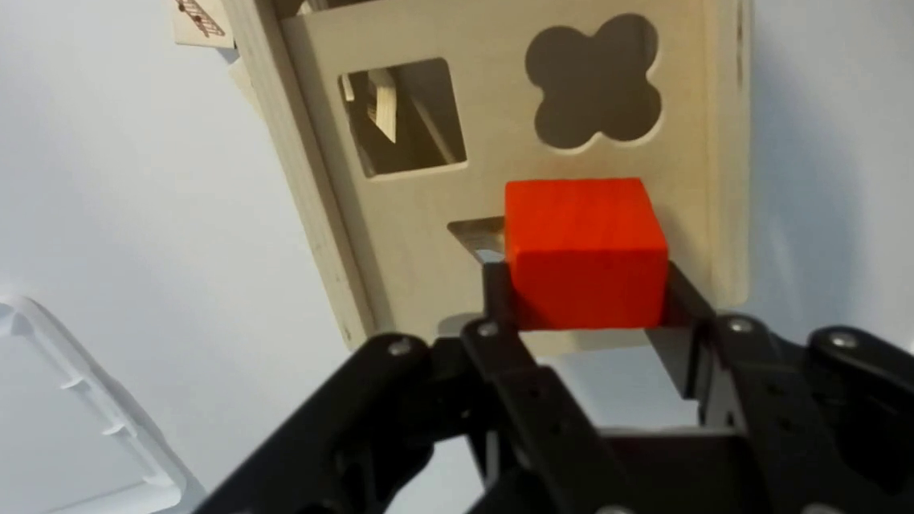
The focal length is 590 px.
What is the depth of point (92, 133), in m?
0.343
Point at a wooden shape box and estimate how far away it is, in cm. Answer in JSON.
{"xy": [563, 67], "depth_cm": 18.1}
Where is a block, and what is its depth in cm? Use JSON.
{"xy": [585, 238], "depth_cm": 15.6}
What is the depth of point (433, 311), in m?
0.216
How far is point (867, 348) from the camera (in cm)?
11.5
